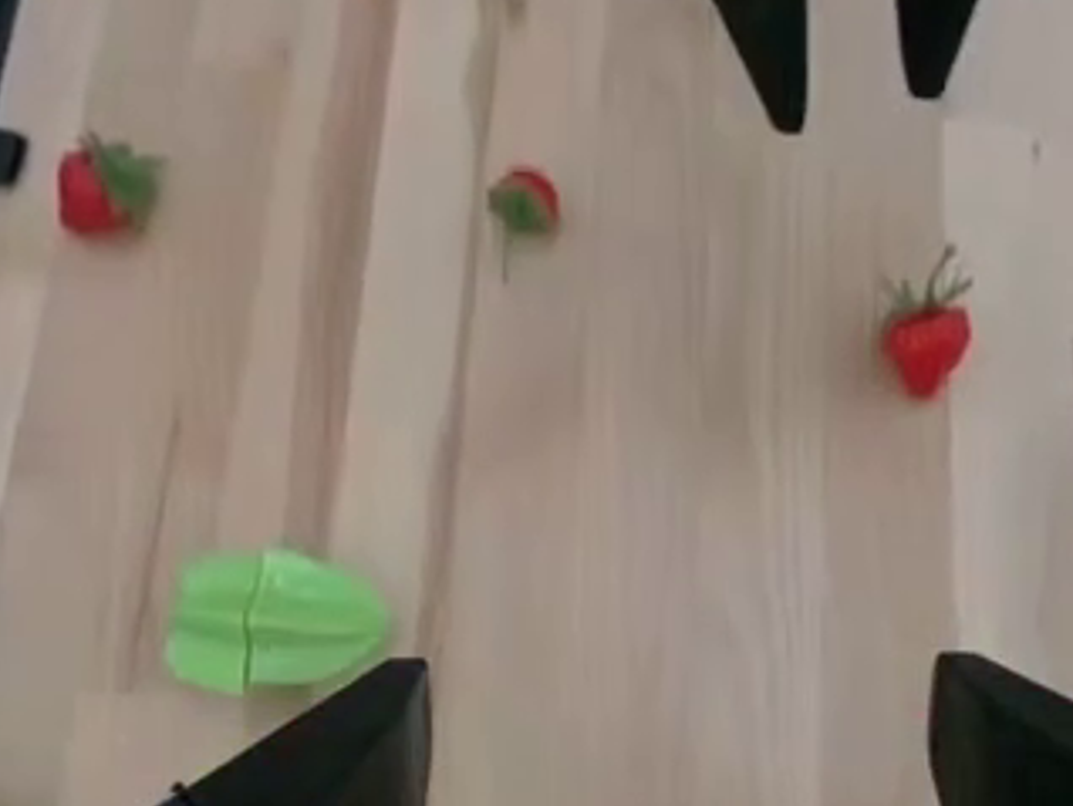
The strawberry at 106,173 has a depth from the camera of 44.7 centimeters.
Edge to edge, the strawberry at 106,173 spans 3.8 centimeters.
